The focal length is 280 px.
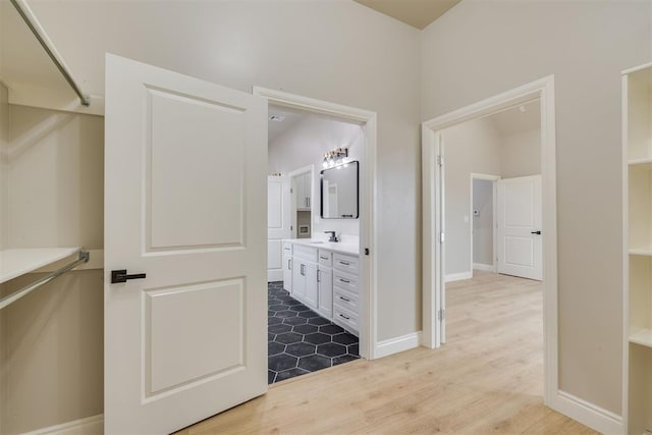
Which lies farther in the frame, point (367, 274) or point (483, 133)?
point (483, 133)

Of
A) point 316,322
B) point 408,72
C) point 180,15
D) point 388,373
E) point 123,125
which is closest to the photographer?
point 123,125

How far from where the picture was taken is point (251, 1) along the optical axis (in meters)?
1.95

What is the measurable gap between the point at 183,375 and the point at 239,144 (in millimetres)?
1408

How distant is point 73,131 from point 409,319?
280 cm

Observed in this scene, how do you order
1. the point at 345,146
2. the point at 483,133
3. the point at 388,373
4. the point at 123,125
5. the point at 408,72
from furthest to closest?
the point at 483,133 → the point at 345,146 → the point at 408,72 → the point at 388,373 → the point at 123,125

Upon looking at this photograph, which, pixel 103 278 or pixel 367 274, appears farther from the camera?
pixel 367 274

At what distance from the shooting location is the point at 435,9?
2447 millimetres

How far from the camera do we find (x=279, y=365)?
229 centimetres

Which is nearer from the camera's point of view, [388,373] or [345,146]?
[388,373]

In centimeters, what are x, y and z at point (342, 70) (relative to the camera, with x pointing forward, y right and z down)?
(232, 14, -123)

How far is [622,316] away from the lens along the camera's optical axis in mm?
1447

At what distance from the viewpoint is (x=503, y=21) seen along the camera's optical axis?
205 centimetres

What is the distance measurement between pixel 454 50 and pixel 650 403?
2667 mm

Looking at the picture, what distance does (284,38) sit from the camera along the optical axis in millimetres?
2070

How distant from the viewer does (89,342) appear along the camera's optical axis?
60.9 inches

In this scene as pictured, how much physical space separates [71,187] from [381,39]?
2.58 metres

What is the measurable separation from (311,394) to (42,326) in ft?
5.21

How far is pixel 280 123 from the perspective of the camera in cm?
542

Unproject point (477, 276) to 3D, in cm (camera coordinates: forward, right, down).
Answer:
(583, 318, 124)

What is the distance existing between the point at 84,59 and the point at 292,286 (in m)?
3.50

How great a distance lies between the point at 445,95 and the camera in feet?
8.14

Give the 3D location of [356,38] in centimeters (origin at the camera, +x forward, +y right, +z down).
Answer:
(239, 26, -154)
